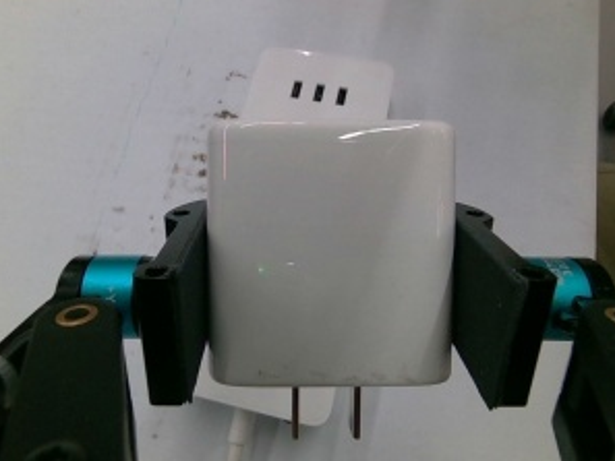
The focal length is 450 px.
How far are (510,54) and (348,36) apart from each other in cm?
11.2

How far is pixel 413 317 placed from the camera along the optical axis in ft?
0.301

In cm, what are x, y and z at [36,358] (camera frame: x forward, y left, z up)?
(5.9, 3.7, -1.8)

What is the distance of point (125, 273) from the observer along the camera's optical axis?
0.274ft

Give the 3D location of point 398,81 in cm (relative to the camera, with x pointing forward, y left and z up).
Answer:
(31.0, -6.2, 10.2)

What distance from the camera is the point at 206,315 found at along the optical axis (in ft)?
0.300

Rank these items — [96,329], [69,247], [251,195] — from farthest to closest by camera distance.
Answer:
[69,247]
[251,195]
[96,329]

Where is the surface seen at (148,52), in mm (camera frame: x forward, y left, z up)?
(325, 118, 132)

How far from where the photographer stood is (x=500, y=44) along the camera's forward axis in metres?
0.317

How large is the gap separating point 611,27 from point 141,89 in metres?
1.229

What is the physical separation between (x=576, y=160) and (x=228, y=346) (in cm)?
27.8

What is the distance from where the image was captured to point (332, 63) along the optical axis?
28.2 cm

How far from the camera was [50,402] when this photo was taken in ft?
0.172

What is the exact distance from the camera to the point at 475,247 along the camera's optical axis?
8.7 centimetres

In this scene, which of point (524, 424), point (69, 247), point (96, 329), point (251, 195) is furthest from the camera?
point (69, 247)

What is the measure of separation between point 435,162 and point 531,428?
0.687ft

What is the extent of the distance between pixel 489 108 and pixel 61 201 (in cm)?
28.9

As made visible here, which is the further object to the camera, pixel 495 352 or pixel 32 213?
pixel 32 213

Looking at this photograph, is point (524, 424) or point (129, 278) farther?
point (524, 424)

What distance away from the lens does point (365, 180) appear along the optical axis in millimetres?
89

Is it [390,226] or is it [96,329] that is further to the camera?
[390,226]

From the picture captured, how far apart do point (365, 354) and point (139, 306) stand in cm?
4.5

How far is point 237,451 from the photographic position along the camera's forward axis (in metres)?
0.222
